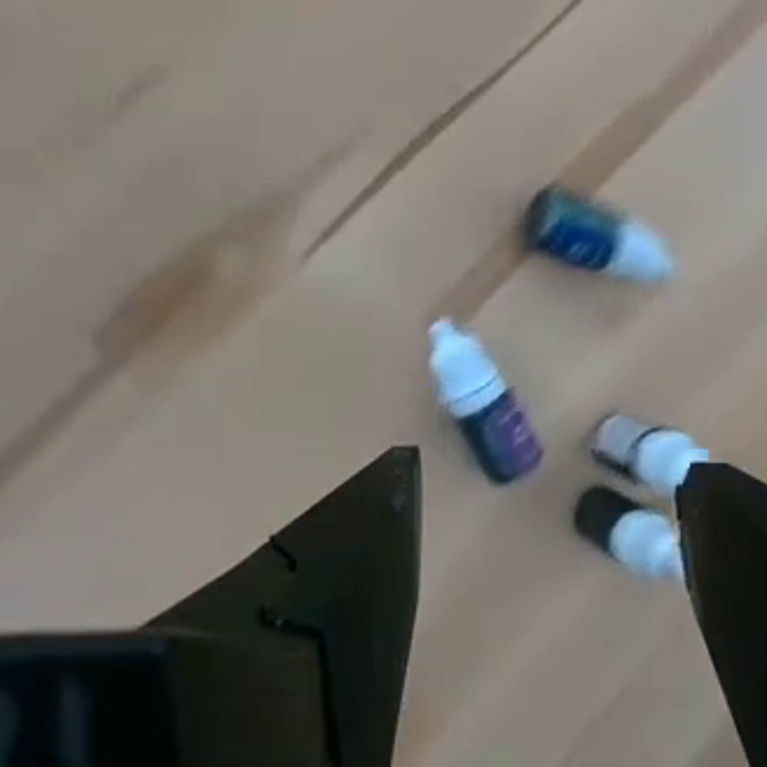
**Question:** From end to end, how long is the small bottle located at (475, 396)? (Unit: centimeters) Roughly is fine.
**Answer:** 5 cm

**Question:** Does the width of the small bottle located at (475, 396) exceed 3 cm?
**Answer:** no

**Question:** distance the small bottle located at (475, 396) and the white cap located at (641, 263)
(Unit: centimeters) Roughly is fine.
**Answer:** 6 cm

